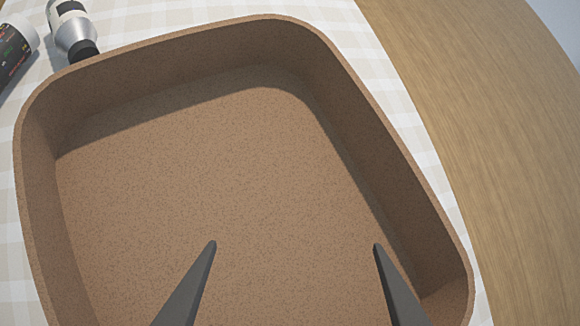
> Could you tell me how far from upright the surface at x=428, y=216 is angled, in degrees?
0
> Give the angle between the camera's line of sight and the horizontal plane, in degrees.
62
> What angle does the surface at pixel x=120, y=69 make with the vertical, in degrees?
0
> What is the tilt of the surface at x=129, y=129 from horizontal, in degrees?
0
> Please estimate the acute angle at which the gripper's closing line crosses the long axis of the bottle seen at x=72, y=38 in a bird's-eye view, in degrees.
48
